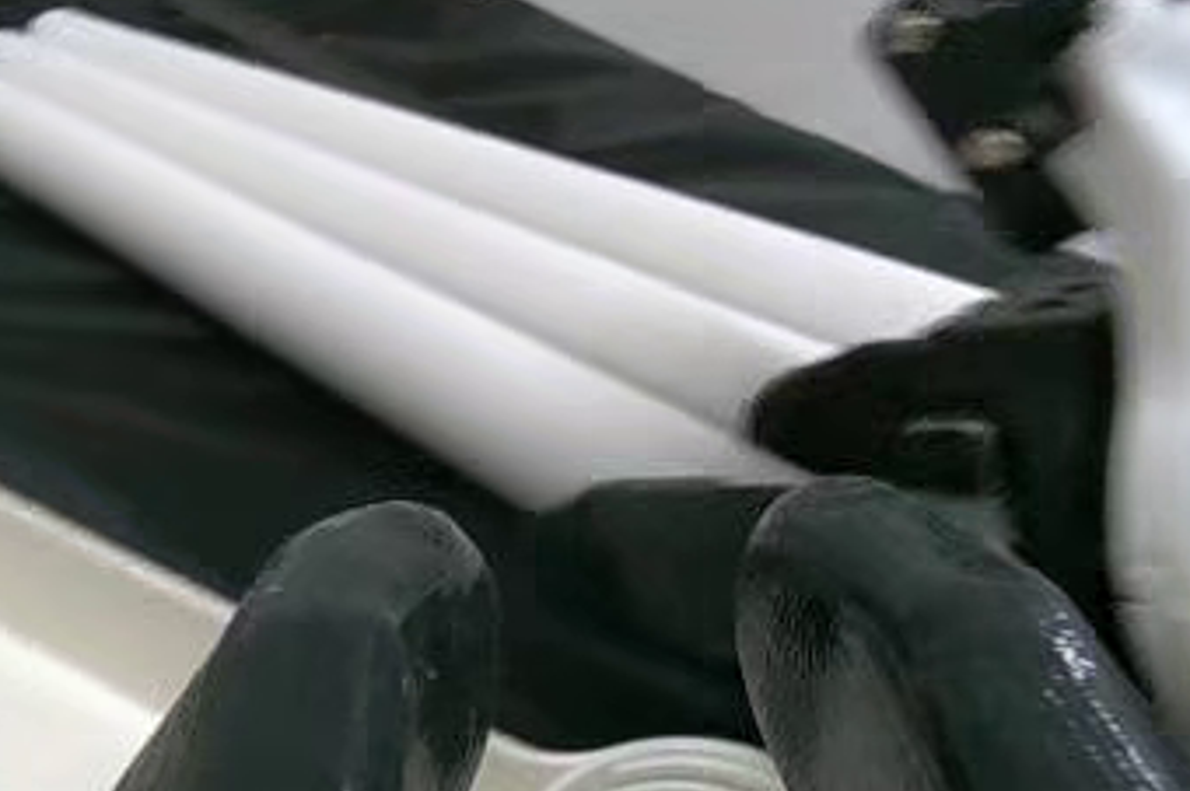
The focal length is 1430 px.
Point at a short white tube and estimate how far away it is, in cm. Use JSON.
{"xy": [484, 393], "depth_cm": 29.7}
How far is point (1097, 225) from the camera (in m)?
0.18
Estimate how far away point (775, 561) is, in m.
0.09
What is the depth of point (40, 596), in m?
0.26
